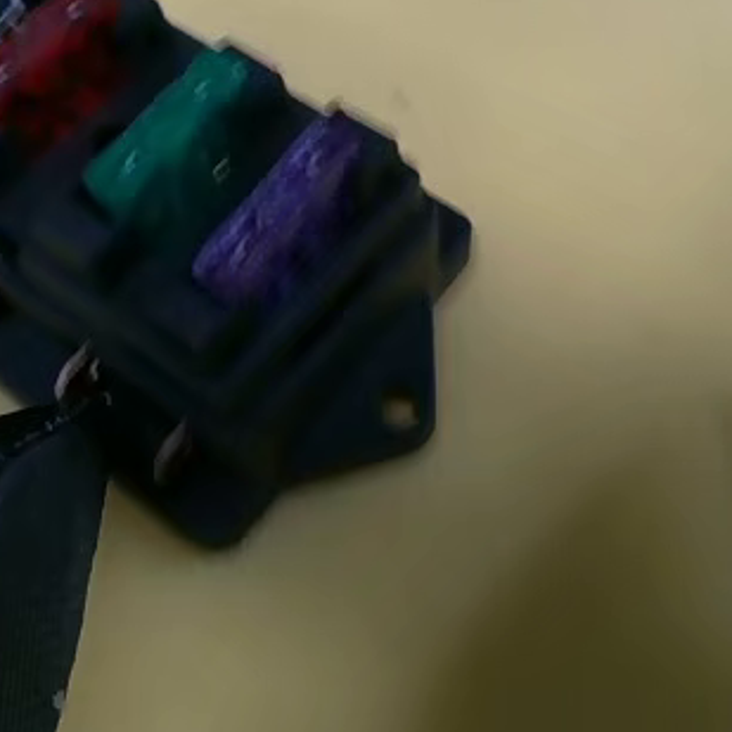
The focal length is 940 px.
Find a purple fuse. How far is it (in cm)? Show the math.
Position in the image: (257, 254)
Edges: (219, 297), (362, 135)
Size in the image = sqrt((362 - 219)^2 + (297 - 135)^2) = 216 px
Physical size ≈ 2.2 cm
Depth = focal length * physical size / size in the image = 940 * 2.2 / 216 = 9.6 cm
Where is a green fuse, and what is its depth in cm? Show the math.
Position in the image: (167, 181)
Edges: (146, 106), (235, 195)
Size in the image = sqrt((235 - 146)^2 + (195 - 106)^2) = 126 px
Physical size ≈ 1.3 cm
Depth = focal length * physical size / size in the image = 940 * 1.3 / 126 = 9.7 cm
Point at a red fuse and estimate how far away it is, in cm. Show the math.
Position in the image: (50, 74)
Edges: (18, 27), (96, 109)
Size in the image = sqrt((96 - 18)^2 + (109 - 27)^2) = 113 px
Physical size ≈ 1.3 cm
Depth = focal length * physical size / size in the image = 940 * 1.3 / 113 = 10.8 cm
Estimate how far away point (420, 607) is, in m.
0.102
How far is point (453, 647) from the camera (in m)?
0.099
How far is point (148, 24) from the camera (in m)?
0.113
